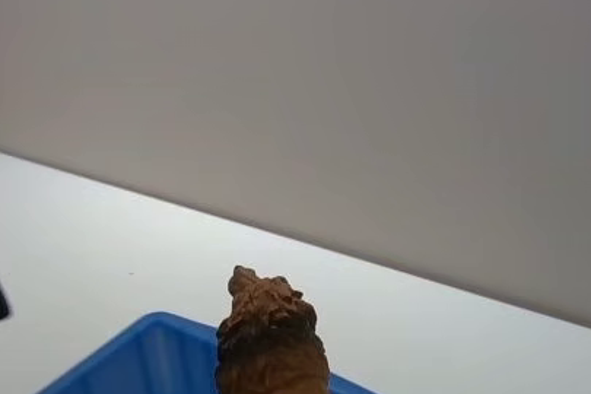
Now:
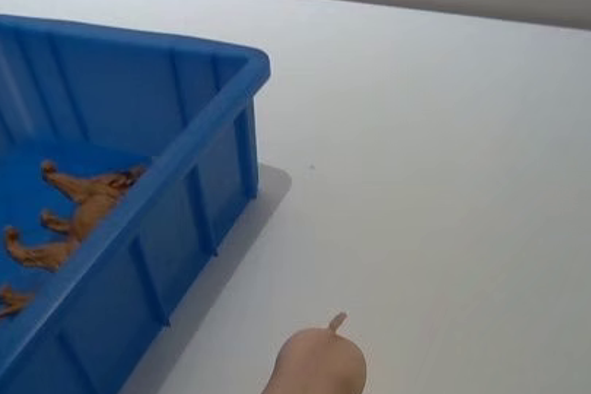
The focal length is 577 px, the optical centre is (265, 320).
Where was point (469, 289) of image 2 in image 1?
out of view
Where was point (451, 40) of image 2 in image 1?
[554, 349]
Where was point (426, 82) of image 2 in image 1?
out of view
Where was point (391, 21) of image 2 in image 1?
[498, 317]
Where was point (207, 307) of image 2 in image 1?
out of view
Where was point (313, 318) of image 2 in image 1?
out of view
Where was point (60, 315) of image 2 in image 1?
out of view
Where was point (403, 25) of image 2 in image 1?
[509, 324]
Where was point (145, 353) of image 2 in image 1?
out of view
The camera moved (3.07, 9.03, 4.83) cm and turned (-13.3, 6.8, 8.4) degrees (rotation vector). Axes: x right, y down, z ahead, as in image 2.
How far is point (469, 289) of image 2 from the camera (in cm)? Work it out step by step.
Same point in image 1: out of view, so can't triangulate
Depth by eye ≈ 26.1 cm
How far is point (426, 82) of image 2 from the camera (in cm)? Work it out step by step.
Same point in image 1: out of view, so can't triangulate
Depth by eye ≈ 37.6 cm
